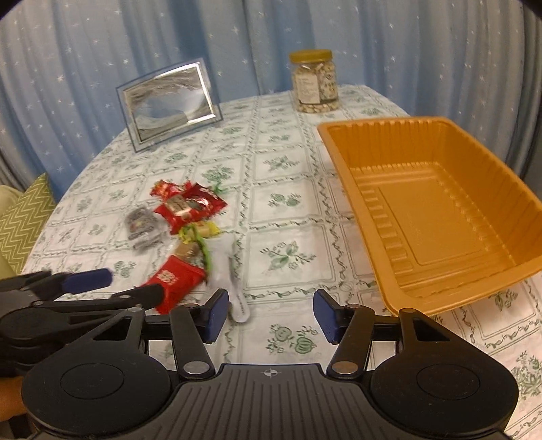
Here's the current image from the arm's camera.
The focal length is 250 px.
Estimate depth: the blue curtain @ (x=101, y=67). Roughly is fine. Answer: 58 centimeters.
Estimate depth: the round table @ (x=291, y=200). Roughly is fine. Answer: 31 centimeters.
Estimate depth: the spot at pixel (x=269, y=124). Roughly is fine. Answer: 49 centimeters.
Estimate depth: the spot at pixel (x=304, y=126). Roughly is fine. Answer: 45 centimeters.
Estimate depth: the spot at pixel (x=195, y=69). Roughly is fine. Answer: 47 centimeters.
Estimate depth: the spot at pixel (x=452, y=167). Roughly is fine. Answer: 28 centimeters.
